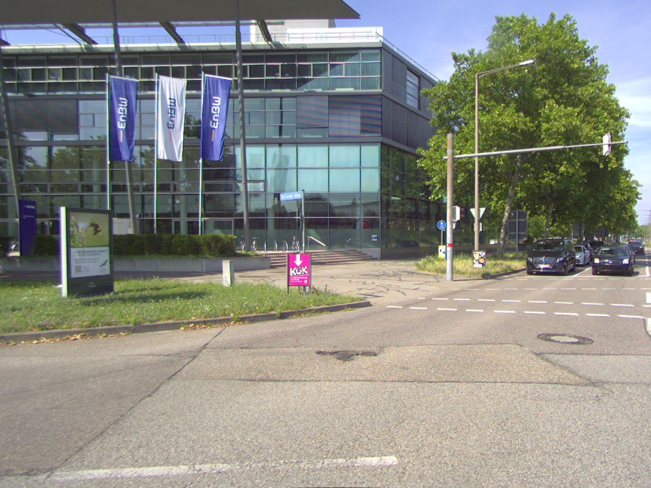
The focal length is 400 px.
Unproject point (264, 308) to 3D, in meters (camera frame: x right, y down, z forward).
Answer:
(-1.42, 1.45, 9.37)

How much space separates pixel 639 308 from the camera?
935cm

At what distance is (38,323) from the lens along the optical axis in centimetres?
748

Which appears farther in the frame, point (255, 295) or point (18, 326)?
point (255, 295)

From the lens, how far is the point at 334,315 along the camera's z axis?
9.25 metres

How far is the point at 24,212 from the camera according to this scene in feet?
73.1

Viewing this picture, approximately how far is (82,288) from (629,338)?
12.8m

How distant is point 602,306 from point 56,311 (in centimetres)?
1256

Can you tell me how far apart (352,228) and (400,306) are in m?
22.5

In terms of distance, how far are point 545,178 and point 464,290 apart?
1061 inches

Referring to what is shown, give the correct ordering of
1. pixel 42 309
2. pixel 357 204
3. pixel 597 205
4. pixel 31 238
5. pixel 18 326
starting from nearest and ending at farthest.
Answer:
1. pixel 18 326
2. pixel 42 309
3. pixel 31 238
4. pixel 357 204
5. pixel 597 205

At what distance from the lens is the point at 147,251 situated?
21.1m

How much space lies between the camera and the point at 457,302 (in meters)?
10.9

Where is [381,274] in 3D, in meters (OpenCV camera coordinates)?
(2.54, 1.34, 18.09)

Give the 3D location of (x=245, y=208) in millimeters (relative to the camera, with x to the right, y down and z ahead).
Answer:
(-5356, -2314, 27178)

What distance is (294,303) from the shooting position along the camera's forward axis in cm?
993

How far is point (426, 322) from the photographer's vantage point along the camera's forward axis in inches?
323

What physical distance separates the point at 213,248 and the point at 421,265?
37.1 feet

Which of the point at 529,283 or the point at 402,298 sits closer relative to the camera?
the point at 402,298

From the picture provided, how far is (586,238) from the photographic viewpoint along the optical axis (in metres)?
67.7

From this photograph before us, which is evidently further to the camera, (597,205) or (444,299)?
(597,205)

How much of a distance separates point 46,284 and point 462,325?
44.0ft

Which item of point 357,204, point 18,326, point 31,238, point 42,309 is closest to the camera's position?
point 18,326
